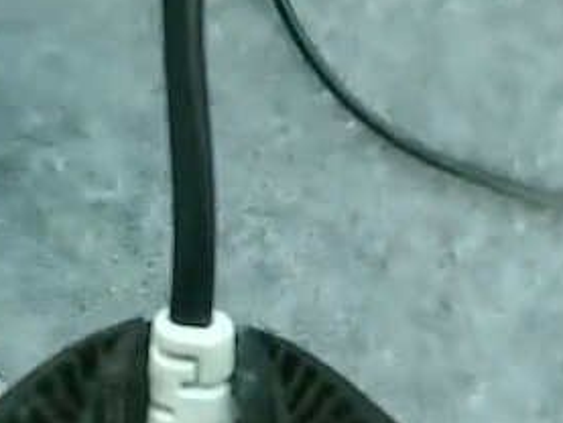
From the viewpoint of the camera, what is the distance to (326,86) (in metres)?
0.198

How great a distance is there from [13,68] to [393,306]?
98 millimetres

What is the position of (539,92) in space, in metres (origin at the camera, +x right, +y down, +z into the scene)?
(0.056, -0.026, 0.199)

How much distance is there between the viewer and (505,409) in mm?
201

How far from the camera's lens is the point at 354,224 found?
0.654 ft

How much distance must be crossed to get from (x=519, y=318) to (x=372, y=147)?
4.8 centimetres

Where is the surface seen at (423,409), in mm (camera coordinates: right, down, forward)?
(31, 43, 201)

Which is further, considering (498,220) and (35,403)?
(498,220)

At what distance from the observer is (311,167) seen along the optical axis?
199 millimetres

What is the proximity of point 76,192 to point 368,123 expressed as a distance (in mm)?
66

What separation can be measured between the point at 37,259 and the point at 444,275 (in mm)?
89

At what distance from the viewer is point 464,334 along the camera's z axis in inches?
7.88

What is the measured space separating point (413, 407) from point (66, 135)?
9.6cm

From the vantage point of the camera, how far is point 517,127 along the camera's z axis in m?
0.199

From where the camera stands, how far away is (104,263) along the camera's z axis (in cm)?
20.1

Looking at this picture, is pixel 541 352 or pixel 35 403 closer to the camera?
pixel 35 403

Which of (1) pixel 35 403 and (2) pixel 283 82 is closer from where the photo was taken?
(1) pixel 35 403

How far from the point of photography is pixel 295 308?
7.89 inches

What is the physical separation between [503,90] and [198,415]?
0.389 feet

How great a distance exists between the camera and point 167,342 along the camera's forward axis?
0.349 ft

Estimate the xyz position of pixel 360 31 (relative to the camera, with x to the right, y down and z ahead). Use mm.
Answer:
(17, -39, 199)
